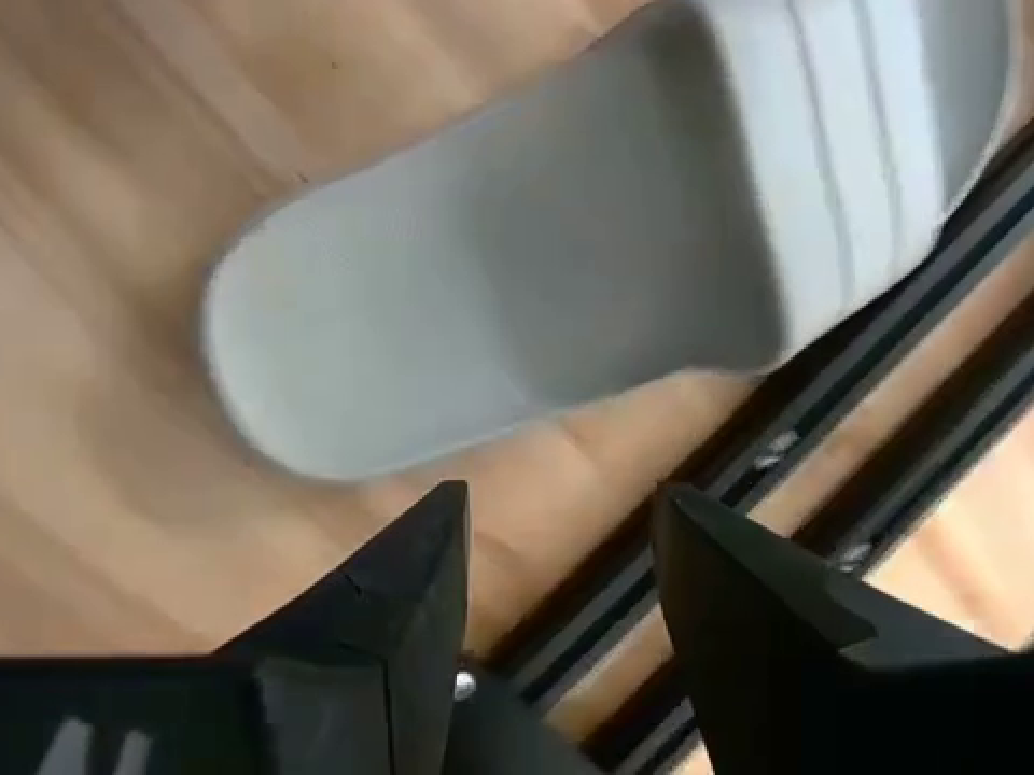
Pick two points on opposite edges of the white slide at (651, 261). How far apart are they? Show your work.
Real size ≈ 9.5 cm
Endpoints: (550, 74), (709, 367)
Size in pixels = √((709 - 550)² + (367 - 74)²) = 333 px
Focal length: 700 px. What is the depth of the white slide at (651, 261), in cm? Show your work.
Distance from the camera = focal length · real size / size in pixels = 700 · 9.5 / 333 = 20.0 cm
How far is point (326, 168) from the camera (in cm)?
19.7
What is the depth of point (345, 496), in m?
0.215
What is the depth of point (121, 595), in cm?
20.5
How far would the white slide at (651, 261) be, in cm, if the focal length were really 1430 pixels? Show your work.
Distance from the camera = focal length · real size / size in pixels = 1430 · 9.5 / 333 = 40.8 cm
